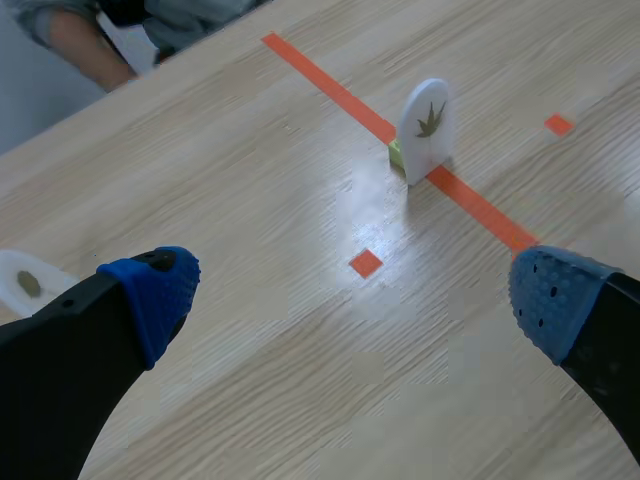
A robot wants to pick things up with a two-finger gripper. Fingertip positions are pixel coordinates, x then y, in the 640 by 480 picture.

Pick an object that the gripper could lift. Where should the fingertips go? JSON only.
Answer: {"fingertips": [[384, 144], [461, 98]]}

